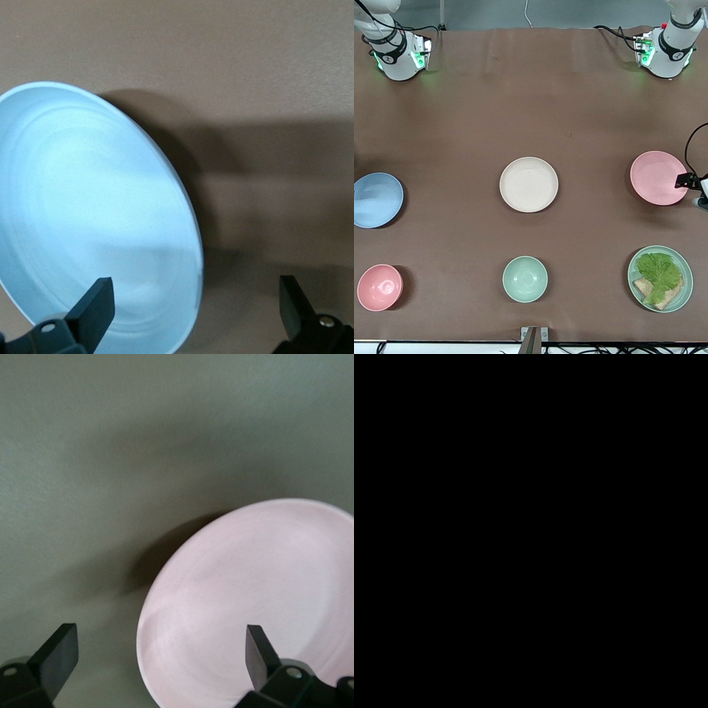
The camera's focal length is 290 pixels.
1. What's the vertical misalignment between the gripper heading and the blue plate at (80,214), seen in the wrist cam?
Up 2.6 cm.
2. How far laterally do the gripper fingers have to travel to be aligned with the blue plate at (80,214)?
Left 9.0 cm.
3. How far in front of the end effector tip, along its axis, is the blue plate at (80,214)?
5.3 cm.
